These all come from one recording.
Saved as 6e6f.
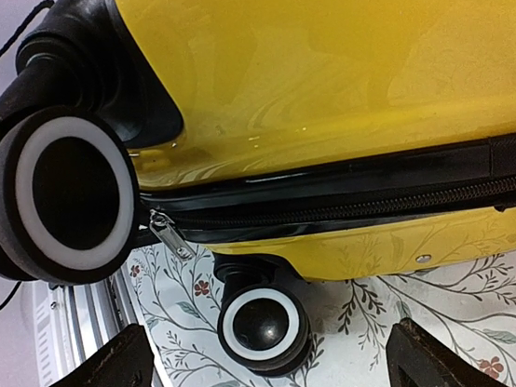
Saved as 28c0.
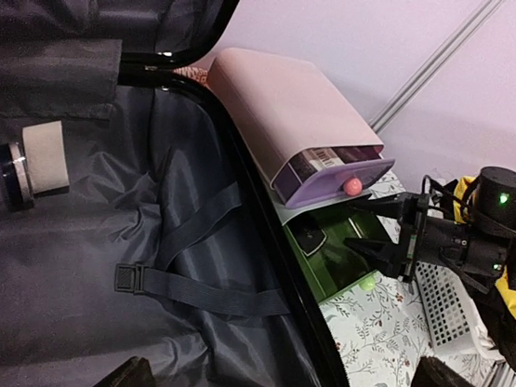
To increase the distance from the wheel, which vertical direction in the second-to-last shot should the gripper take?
down
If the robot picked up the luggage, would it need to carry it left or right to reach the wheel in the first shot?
left
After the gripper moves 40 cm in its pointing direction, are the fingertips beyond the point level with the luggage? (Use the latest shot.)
yes
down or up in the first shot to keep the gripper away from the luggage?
down
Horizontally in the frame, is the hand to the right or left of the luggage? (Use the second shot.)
right
